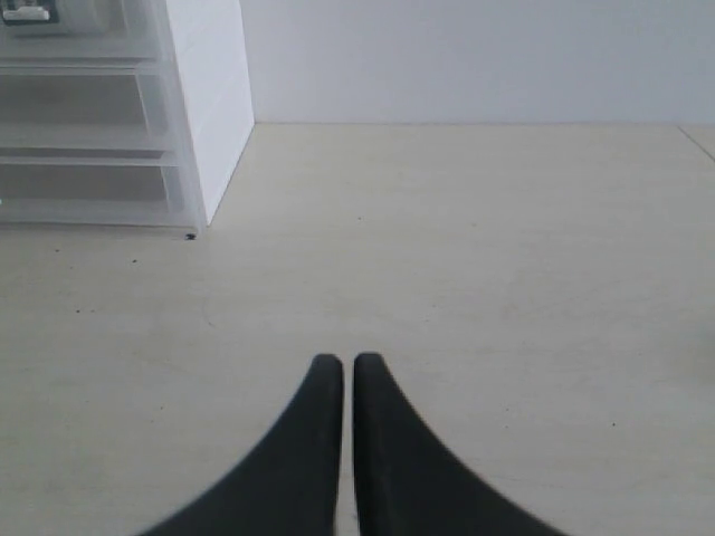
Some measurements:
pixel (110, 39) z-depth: 39.5 cm
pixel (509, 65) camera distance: 62.9 cm
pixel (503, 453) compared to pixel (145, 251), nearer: Pixel (503, 453)
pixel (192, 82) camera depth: 43.8 cm
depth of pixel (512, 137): 64.5 cm
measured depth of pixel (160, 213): 47.7 cm
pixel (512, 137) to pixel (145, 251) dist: 42.2 cm
